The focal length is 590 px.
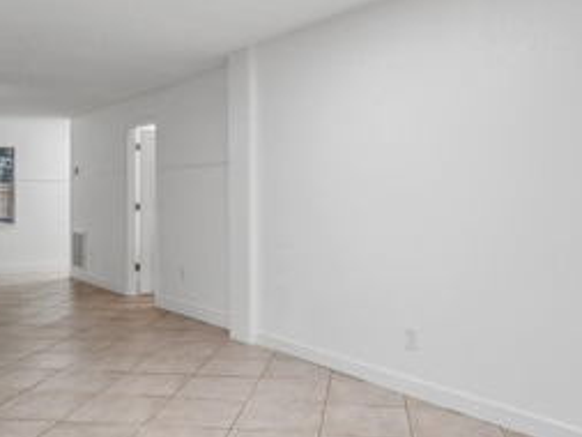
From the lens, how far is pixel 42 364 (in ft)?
14.1

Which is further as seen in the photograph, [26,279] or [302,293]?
[26,279]

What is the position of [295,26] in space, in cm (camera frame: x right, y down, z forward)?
(3, -139, 425)

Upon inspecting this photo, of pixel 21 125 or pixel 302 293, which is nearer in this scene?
pixel 302 293

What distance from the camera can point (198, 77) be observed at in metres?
5.84

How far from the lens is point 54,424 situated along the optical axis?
314cm

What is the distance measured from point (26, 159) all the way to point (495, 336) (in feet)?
29.0

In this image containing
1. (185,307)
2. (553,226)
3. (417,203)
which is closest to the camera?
(553,226)

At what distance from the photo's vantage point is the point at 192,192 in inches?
235

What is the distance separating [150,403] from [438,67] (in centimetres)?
254

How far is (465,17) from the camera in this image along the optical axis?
317 centimetres

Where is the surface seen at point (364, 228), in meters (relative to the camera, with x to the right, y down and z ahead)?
(0.48, 0.07, 3.85)

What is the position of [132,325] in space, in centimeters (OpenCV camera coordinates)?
(-152, 102, 569)

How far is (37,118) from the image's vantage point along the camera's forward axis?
9150 millimetres

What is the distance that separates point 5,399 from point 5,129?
7.20 m

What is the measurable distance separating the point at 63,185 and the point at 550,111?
9.10 meters

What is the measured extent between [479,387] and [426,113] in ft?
5.06

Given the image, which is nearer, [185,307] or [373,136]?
[373,136]

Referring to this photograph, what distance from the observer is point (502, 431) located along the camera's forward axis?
9.84 ft

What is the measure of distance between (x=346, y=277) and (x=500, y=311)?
1.22m

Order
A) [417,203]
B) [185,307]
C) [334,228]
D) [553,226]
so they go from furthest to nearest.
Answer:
[185,307]
[334,228]
[417,203]
[553,226]

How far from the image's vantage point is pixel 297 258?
4.46m

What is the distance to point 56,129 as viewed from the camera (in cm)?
1000
